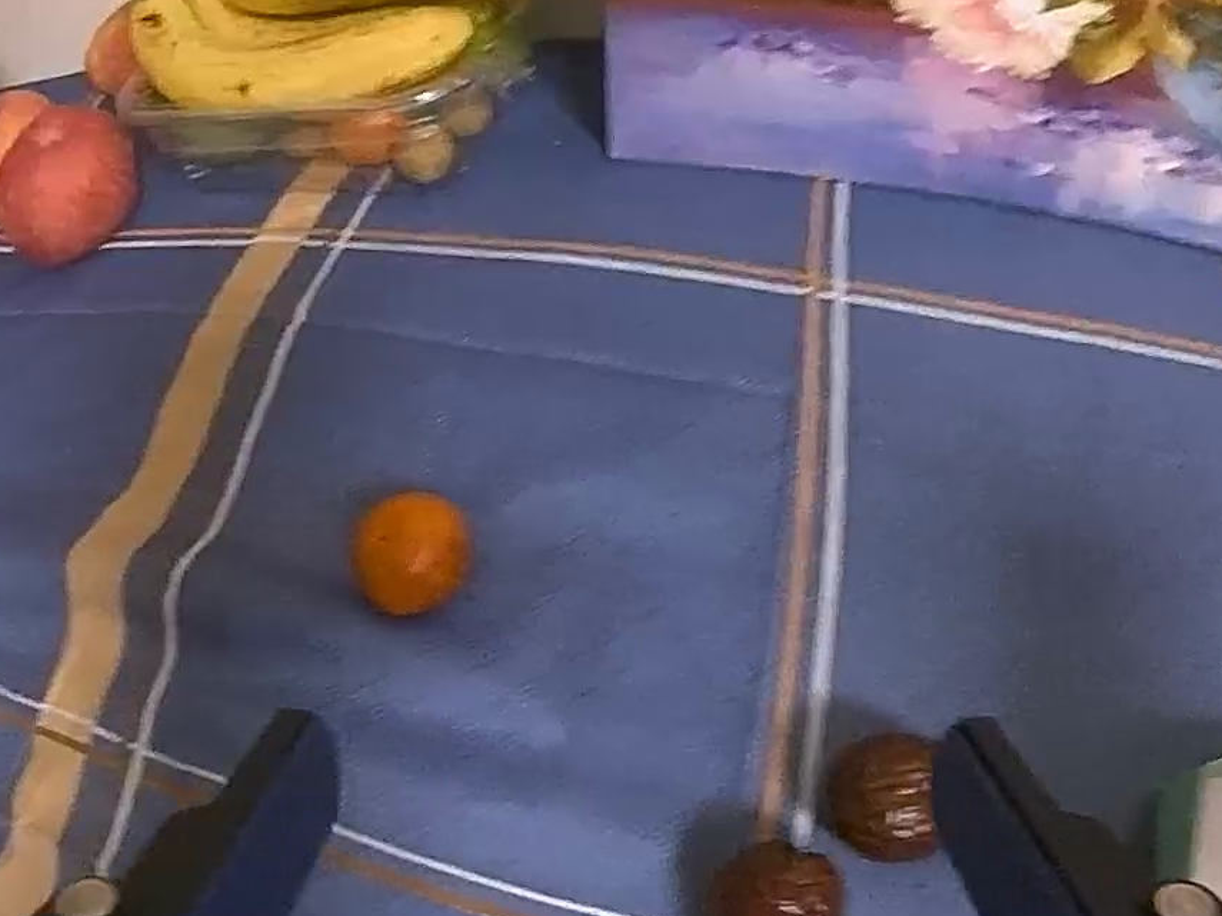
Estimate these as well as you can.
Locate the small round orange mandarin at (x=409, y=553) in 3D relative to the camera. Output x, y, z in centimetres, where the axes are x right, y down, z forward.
(-6.0, 2.2, 24.2)

